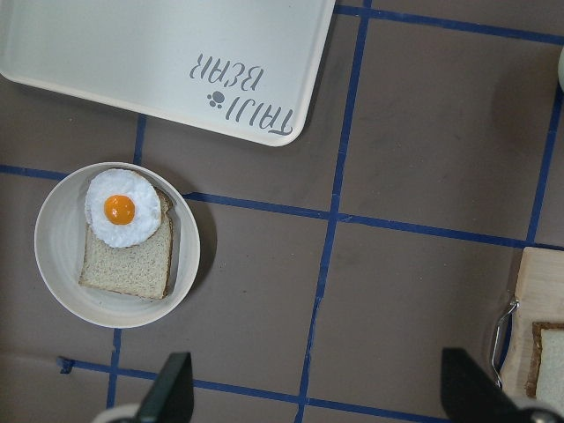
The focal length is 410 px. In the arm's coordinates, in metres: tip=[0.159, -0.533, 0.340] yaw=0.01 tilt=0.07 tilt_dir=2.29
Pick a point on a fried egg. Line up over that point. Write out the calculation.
Fried egg: pixel (122, 204)
Spot straight below the gripper: (306, 246)
Gap right in the picture ≈ -0.213 m
Gap up in the picture ≈ 0.055 m
Picture right, in the arm's axes = (cos(yaw), sin(yaw)) = (cos(0.01), sin(0.01)) = (1.000, 0.010)
Picture up, in the arm's axes = (-sin(yaw), cos(yaw)) = (-0.010, 1.000)
Move = gap right × picture right + gap up × picture up = -0.213 × (1.000, 0.010) + 0.055 × (-0.010, 1.000) = (-0.214, 0.053) m
Goal = tip + move = (0.159, -0.533) + (-0.214, 0.053) = (-0.055, -0.480) m
Distance to move = √((-0.214)² + 0.053²) = 0.220 m
Lined up already (within 0.02 m)? 0.220 ≥ 0.02, so no
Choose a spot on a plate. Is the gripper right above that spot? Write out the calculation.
Plate: pixel (62, 220)
Spot straight below the gripper: (306, 246)
Gap right in the picture ≈ -0.299 m
Gap up in the picture ≈ 0.036 m
Picture right, in the arm's axes = (cos(yaw), sin(yaw)) = (cos(0.01), sin(0.01)) = (1.000, 0.010)
Picture up, in the arm's axes = (-sin(yaw), cos(yaw)) = (-0.010, 1.000)
Move = gap right × picture right + gap up × picture up = -0.299 × (1.000, 0.010) + 0.036 × (-0.010, 1.000) = (-0.299, 0.033) m
Goal = tip + move = (0.159, -0.533) + (-0.299, 0.033) = (-0.140, -0.500) m
Distance to move = √((-0.299)² + 0.033²) = 0.301 m
Lined up (within 0.02 m)? 0.301 ≥ 0.02, so no
